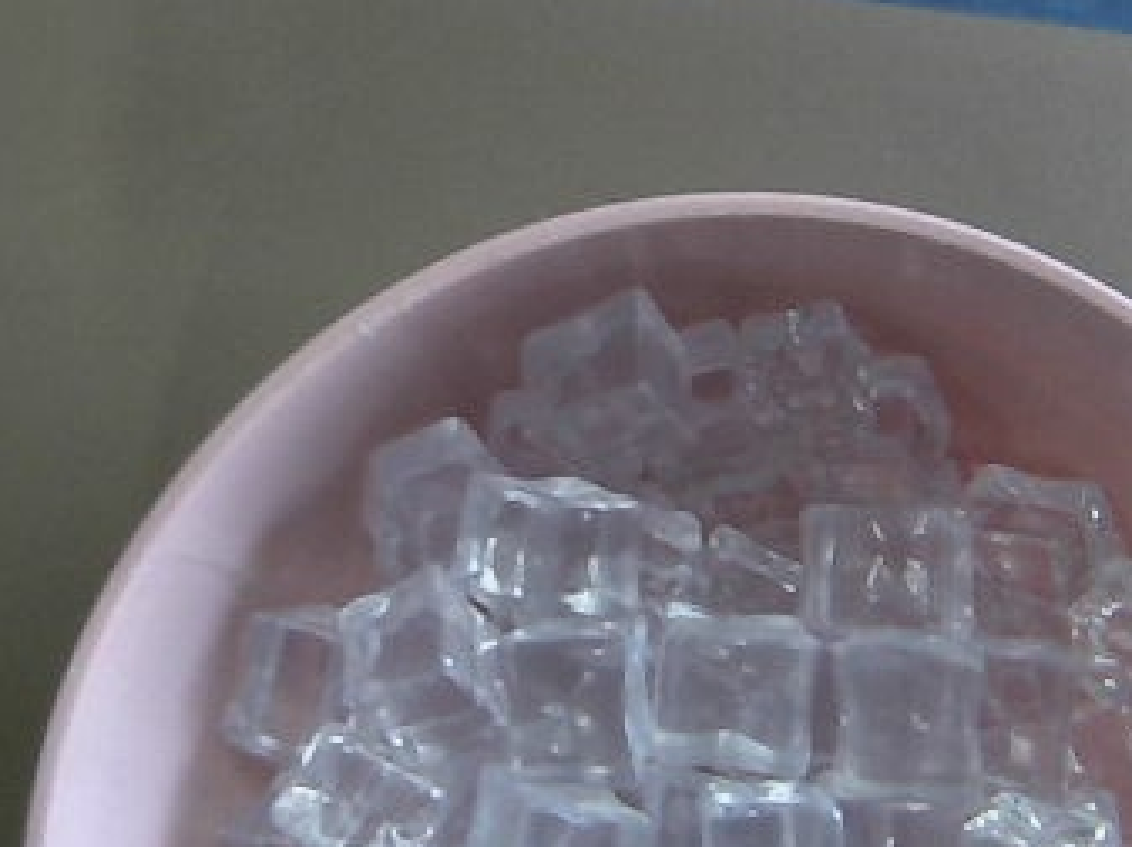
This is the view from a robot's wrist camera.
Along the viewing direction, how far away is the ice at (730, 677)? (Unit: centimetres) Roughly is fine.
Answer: roughly 26 cm
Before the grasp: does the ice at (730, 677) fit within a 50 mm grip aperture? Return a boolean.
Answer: true
